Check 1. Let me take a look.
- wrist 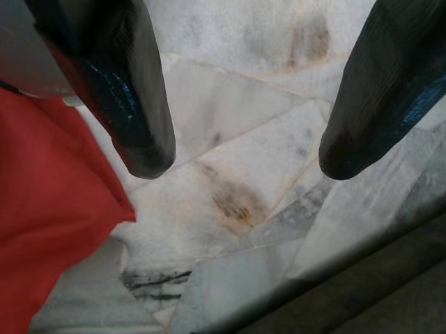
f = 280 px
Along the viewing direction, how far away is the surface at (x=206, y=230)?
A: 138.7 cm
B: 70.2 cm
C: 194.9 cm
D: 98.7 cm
B

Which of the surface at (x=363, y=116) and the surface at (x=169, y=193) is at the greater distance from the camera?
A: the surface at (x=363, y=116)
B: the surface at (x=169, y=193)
B

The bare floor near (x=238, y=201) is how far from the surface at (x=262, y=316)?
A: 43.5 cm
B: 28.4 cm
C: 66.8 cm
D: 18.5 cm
A

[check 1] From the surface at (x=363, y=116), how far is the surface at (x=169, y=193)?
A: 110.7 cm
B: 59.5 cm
B

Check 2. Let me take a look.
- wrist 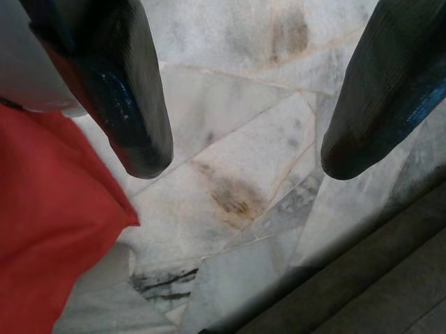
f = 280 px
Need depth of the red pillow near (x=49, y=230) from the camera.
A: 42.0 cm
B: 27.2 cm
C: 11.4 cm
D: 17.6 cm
A

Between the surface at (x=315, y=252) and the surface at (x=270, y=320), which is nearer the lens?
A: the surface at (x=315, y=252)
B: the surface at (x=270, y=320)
B

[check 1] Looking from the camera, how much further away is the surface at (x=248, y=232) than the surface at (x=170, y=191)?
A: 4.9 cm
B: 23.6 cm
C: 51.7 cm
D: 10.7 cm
D

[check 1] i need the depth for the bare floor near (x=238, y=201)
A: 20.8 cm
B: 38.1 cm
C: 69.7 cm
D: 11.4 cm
C

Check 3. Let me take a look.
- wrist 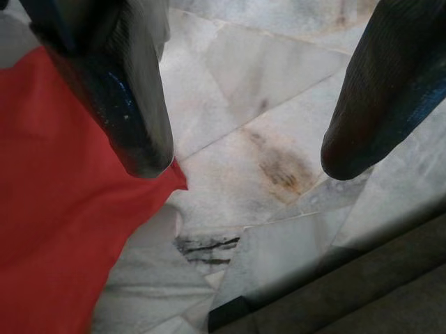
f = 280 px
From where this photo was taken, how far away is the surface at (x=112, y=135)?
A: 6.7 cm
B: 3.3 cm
A

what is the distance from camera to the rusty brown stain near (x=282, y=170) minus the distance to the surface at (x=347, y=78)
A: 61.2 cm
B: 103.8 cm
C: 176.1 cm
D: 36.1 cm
A

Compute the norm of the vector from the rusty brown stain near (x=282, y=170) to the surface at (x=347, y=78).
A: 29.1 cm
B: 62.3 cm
B

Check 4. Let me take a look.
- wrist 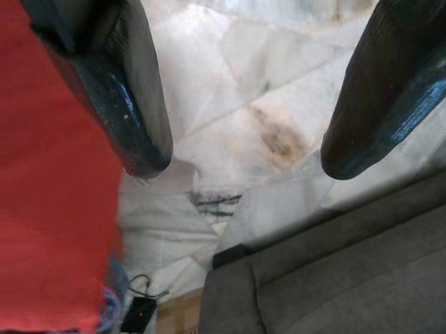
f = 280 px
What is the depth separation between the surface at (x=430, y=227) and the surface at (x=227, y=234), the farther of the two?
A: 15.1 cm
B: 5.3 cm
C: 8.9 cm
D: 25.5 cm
D

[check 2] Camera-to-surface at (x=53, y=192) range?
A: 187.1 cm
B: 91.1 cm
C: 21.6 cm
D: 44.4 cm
D

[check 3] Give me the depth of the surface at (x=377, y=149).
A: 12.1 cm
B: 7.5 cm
B

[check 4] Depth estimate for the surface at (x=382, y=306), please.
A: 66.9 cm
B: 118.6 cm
A

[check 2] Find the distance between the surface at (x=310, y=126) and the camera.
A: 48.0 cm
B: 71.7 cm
B

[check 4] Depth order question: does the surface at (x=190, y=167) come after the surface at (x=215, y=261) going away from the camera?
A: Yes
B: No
B

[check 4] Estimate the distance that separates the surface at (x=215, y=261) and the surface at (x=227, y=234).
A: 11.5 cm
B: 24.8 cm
A

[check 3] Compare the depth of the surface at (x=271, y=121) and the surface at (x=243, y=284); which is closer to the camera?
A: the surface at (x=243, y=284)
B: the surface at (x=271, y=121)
B

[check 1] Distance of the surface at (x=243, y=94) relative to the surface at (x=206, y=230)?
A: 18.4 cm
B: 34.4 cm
B

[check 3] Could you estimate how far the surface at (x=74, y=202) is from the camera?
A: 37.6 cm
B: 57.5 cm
A

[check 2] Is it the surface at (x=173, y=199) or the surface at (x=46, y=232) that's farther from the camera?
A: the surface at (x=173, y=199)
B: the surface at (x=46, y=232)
A

